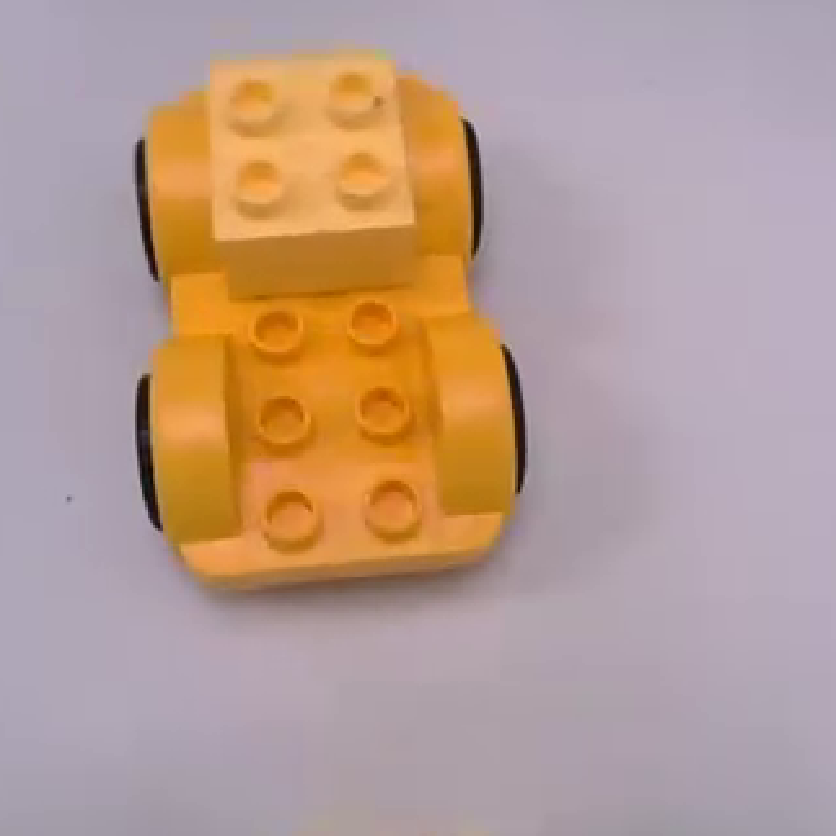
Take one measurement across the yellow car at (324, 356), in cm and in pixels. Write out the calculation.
Physical size: about 8.7 cm
Opposite edges: (299, 54), (343, 578)
Size in pixels = sqrt((343 - 299)^2 + (578 - 54)^2) = 526 px
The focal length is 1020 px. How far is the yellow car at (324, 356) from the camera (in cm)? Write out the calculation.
Distance = focal length * physical size / size in pixels = 1020 * 8.7 / 526 = 16.9 cm
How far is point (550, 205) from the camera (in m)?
0.210
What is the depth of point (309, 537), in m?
0.155
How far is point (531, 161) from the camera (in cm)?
21.5
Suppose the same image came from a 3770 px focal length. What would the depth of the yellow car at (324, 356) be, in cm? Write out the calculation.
Distance = focal length * physical size / size in pixels = 3770 * 8.7 / 526 = 62.4 cm
